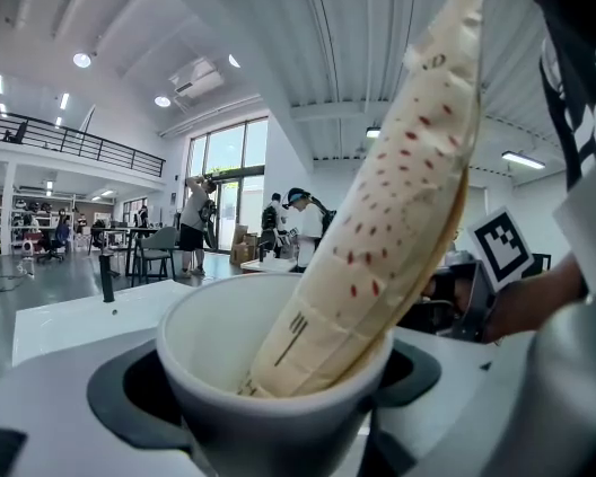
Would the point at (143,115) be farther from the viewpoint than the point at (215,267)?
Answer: yes
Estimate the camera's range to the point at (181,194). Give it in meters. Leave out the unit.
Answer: 5.14
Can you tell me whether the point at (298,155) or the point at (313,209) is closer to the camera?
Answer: point at (313,209)
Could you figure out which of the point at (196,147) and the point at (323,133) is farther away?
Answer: point at (196,147)
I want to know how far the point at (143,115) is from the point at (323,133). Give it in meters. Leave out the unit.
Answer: 6.52
